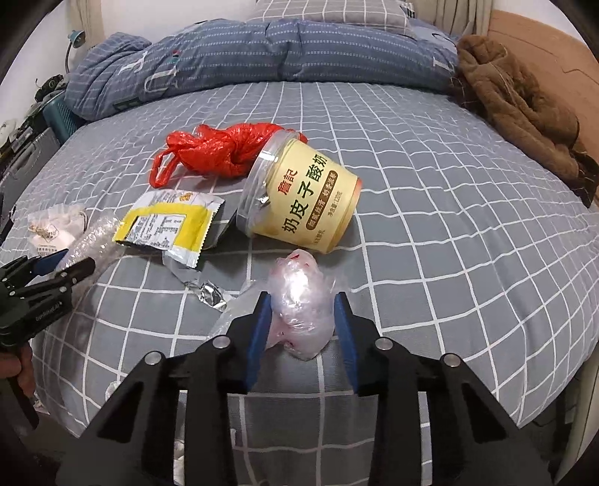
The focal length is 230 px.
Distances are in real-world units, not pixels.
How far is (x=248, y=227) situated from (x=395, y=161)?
221 mm

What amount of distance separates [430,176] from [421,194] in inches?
1.84

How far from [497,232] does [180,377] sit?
0.305 metres

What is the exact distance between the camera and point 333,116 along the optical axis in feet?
1.236

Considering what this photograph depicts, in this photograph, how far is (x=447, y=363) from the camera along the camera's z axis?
0.061 meters

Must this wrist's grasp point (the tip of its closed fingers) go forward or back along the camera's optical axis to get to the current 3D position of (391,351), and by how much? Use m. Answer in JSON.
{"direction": "back", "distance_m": 0.059}

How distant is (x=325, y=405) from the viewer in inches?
4.44

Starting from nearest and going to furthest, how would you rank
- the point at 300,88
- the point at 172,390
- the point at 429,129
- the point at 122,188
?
1. the point at 172,390
2. the point at 122,188
3. the point at 429,129
4. the point at 300,88

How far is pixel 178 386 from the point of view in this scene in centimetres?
6.0

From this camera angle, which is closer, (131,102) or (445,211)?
(445,211)

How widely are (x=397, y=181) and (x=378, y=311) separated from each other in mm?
163

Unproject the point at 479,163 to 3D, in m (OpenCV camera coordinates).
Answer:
(0.287, -0.133, 0.283)

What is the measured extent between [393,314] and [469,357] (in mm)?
77

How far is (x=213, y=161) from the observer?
20.7 centimetres

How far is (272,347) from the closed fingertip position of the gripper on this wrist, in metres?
0.037

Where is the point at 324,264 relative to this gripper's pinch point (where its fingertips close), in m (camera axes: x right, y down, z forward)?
(0.014, -0.020, 0.049)

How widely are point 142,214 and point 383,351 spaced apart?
0.741 feet

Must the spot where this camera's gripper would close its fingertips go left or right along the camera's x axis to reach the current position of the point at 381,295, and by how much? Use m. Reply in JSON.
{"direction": "right", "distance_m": 0.055}

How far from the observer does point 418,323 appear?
0.483 feet

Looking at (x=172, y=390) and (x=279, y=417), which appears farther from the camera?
(x=279, y=417)

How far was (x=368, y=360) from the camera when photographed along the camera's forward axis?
6.9cm

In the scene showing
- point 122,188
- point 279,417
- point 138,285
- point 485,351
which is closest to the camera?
point 279,417

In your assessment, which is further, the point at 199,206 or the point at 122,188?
the point at 122,188

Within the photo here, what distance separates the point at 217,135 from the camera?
0.673ft

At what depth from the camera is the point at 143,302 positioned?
15.0 centimetres

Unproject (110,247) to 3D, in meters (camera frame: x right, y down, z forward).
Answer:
(-0.215, 0.004, 0.188)

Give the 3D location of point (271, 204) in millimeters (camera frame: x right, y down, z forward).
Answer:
(-21, -24, 140)
